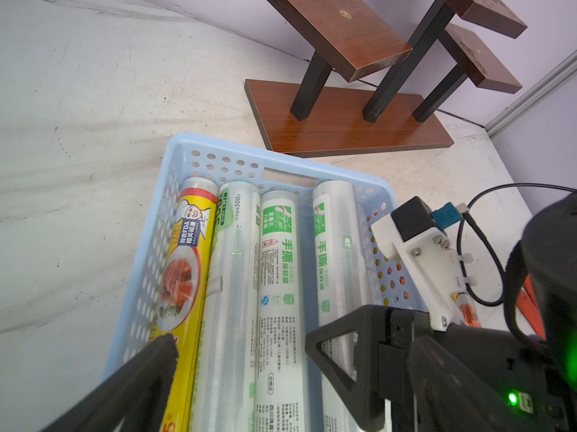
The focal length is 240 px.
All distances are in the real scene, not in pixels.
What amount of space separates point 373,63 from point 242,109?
8.49 inches

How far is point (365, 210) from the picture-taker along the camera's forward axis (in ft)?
1.07

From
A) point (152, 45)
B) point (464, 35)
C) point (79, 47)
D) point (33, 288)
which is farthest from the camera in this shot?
point (464, 35)

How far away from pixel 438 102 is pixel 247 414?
23.78 inches

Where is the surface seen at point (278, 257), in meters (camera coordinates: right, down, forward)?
(-0.010, 0.039, 0.248)

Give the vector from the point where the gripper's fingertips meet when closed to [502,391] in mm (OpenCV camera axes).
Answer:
(108, 36, 27)

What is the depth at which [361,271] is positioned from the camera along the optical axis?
23.6cm

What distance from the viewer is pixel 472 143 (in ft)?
2.08

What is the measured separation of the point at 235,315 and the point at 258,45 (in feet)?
1.64

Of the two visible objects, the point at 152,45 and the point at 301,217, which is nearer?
the point at 301,217

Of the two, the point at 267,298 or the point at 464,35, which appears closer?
the point at 267,298

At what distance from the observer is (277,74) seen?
1.559ft

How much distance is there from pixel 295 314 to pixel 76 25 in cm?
49.1

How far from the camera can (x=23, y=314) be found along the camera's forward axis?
0.20m

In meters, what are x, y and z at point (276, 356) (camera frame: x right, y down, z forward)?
(-0.010, 0.112, 0.209)

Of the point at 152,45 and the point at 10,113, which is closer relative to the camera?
the point at 10,113

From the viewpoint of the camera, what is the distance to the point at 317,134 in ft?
1.35

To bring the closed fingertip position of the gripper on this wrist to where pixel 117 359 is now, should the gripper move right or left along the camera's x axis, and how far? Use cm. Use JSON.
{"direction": "left", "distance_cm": 10.4}

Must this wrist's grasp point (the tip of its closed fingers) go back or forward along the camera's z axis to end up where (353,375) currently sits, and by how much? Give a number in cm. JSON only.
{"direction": "forward", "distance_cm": 8.5}

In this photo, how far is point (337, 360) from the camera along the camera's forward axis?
19.3 centimetres

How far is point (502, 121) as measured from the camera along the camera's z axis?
0.68 metres

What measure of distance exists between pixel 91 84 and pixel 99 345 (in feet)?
1.00

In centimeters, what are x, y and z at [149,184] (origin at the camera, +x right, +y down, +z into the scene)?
(-16.2, -3.5, 28.8)

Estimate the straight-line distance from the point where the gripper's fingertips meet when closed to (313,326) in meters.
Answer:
0.15

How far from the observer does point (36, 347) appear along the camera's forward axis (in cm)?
19.8

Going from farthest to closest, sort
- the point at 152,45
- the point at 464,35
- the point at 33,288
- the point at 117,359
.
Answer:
the point at 464,35
the point at 152,45
the point at 33,288
the point at 117,359

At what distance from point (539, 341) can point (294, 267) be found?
17.8cm
